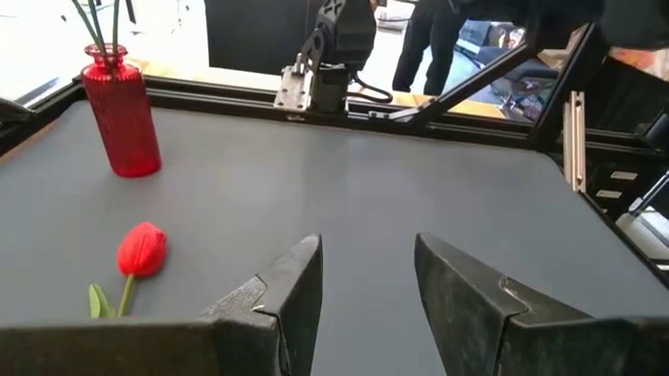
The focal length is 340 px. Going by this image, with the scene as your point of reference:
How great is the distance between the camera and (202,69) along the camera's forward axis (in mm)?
646

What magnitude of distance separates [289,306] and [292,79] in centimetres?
58.7

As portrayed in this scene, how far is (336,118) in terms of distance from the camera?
529 mm

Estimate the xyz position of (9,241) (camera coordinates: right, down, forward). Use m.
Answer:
(-0.280, 0.043, 0.286)

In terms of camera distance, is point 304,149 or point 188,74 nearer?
point 304,149

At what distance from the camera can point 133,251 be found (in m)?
0.266

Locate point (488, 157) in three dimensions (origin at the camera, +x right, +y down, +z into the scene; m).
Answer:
(0.237, -0.053, 0.530)

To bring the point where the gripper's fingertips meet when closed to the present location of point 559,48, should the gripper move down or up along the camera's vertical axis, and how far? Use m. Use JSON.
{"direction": "up", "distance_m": 0.124}

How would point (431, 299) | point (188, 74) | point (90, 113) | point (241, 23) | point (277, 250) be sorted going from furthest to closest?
1. point (241, 23)
2. point (188, 74)
3. point (90, 113)
4. point (277, 250)
5. point (431, 299)

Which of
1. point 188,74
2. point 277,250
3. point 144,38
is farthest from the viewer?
point 144,38

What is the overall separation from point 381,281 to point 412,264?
41 millimetres

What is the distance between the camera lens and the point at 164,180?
37.8 cm

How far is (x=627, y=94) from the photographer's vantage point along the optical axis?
6.799 feet

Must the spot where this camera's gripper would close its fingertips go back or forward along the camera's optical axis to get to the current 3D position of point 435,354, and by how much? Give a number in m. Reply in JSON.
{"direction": "forward", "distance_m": 0.151}

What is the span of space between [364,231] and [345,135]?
0.206 metres

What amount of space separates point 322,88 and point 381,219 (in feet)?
0.778

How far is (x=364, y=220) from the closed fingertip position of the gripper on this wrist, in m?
0.262

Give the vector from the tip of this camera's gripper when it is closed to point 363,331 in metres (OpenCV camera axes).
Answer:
(0.010, 0.092, 0.157)

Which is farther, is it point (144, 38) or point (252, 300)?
point (144, 38)

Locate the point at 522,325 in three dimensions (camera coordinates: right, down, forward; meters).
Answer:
(0.030, 0.022, 0.054)

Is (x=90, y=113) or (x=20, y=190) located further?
(x=90, y=113)

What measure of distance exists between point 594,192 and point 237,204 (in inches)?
24.72

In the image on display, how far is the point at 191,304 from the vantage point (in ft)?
0.870

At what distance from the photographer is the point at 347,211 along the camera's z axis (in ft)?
1.246

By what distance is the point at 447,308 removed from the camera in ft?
0.263

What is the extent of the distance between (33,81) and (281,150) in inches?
108.45

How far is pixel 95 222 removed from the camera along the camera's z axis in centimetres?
31.5
